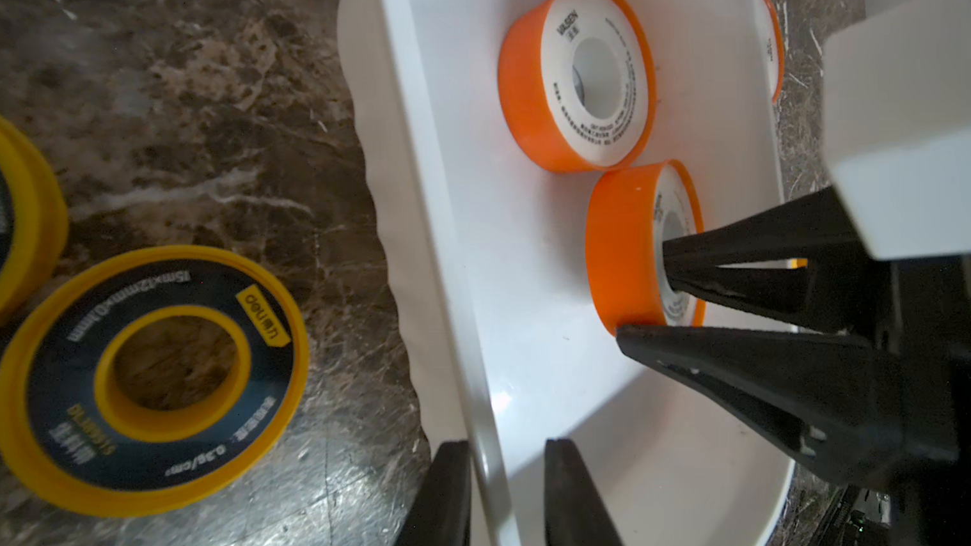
Query: Do I correct left or right to get aligned with the orange sealing tape spool at pixel (x=623, y=254)?
(a) left
(b) right
Result: (b) right
Query: camera to the orange sealing tape spool at pixel (x=623, y=254) distance pls
(a) 0.102 m
(b) 0.157 m
Result: (b) 0.157 m
Query: What vertical offset, in the gripper frame, lies between the orange sealing tape spool at pixel (x=623, y=254) and the gripper's approach axis?
Result: 0.006 m up
